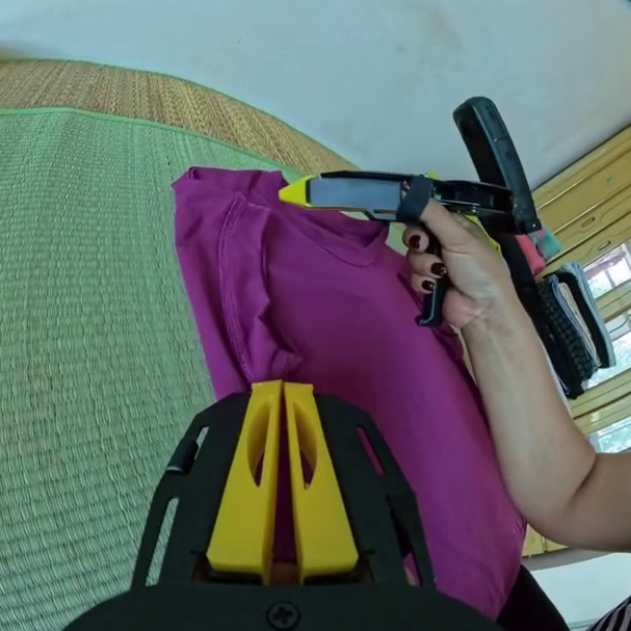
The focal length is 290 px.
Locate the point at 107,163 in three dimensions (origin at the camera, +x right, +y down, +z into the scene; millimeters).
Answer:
(-184, -158, 221)

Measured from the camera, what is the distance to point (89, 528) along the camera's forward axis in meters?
0.082

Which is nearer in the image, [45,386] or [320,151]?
[45,386]

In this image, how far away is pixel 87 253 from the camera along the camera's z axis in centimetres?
16.3

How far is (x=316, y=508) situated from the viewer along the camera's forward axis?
0.064 m

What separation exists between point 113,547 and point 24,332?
0.407 feet

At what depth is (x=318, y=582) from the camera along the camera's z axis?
4.8cm

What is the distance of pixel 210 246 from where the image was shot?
0.755 feet

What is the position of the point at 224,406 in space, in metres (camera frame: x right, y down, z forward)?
(-0.033, 0.032, 0.098)

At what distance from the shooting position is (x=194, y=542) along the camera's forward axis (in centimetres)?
5.0

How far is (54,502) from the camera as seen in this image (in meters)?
0.078

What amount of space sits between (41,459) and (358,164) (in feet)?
3.070

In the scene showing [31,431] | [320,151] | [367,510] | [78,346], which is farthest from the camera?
[320,151]

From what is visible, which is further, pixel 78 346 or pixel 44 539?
pixel 78 346

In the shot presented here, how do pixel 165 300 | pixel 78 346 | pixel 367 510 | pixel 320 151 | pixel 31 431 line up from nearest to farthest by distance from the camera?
pixel 367 510
pixel 31 431
pixel 78 346
pixel 165 300
pixel 320 151

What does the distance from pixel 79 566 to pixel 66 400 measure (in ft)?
0.271

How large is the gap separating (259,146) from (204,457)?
0.505 meters

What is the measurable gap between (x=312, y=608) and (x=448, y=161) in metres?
1.192

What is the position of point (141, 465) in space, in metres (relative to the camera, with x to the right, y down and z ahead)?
(-0.089, 0.072, 0.118)

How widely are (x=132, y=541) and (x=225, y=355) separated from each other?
4.86 inches

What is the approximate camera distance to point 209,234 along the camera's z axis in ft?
0.776

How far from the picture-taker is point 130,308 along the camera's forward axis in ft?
0.537

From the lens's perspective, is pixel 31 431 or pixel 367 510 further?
pixel 31 431
